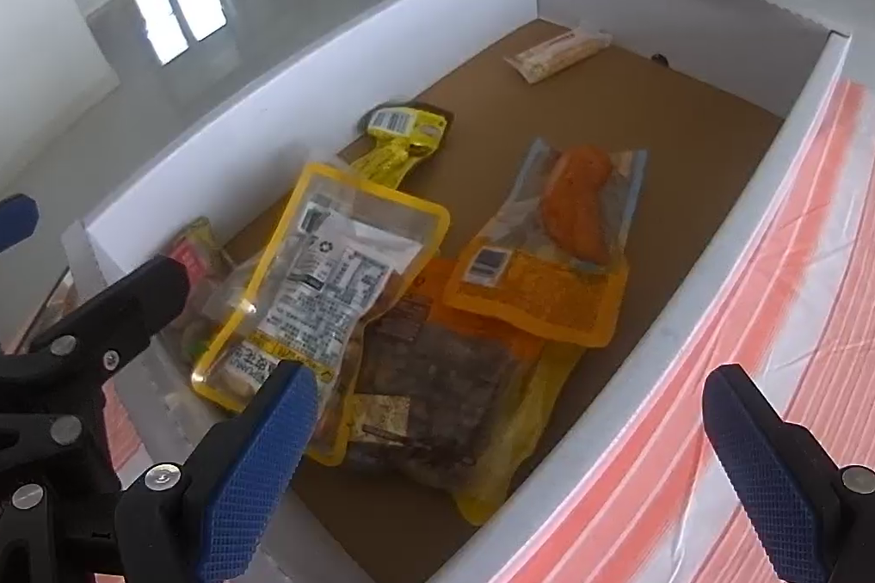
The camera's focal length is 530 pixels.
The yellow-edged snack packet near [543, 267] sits 27.9 centimetres from the camera.
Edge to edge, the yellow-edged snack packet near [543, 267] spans 8.2 centimetres.
